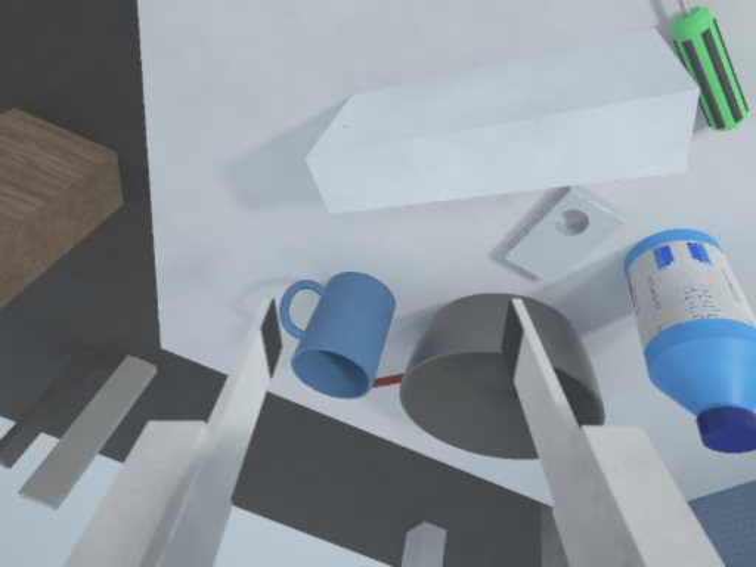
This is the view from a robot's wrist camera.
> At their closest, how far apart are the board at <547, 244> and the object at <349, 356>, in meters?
About 0.131 m
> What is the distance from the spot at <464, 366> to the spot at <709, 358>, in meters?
About 0.279 m
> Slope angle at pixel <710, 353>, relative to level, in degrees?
About 56°
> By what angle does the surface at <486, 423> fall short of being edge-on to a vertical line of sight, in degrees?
About 9°
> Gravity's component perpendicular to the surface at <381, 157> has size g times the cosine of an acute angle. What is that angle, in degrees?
About 0°
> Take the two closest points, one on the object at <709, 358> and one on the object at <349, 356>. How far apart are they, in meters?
About 0.219 m
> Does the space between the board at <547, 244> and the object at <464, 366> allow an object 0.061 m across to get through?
No
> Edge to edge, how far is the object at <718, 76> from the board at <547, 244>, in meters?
About 0.077 m
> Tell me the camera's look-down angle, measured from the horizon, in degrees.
About 44°
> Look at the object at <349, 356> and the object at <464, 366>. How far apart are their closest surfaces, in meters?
About 0.026 m
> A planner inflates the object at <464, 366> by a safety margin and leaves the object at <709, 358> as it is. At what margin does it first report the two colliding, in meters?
About 0.055 m
